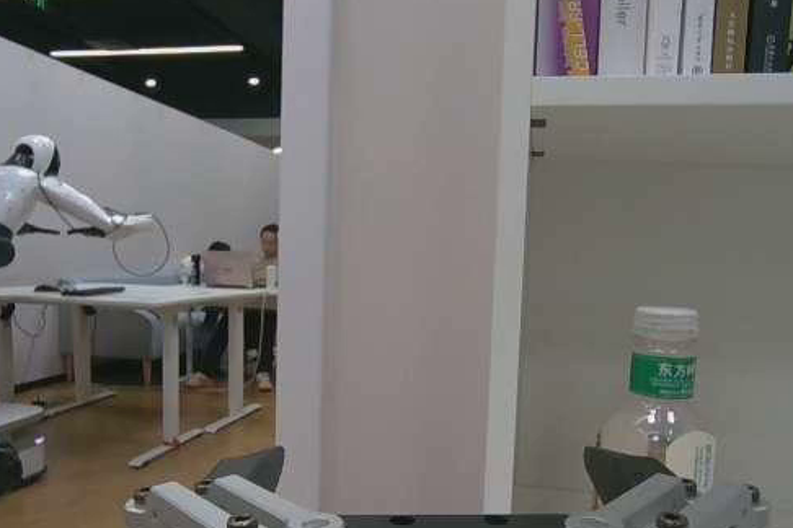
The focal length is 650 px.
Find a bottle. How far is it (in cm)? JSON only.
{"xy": [658, 426], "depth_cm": 40.9}
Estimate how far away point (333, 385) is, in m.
0.708
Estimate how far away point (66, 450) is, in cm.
294.7
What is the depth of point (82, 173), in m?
4.395
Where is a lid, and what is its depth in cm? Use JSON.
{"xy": [663, 323], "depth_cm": 41.1}
